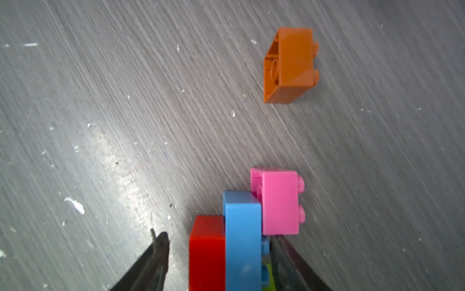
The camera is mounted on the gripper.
**Question:** Is the orange brick seen at (292,62) less than 2.3 in away from the gripper tips or not?
1. No
2. Yes
**Answer:** 1

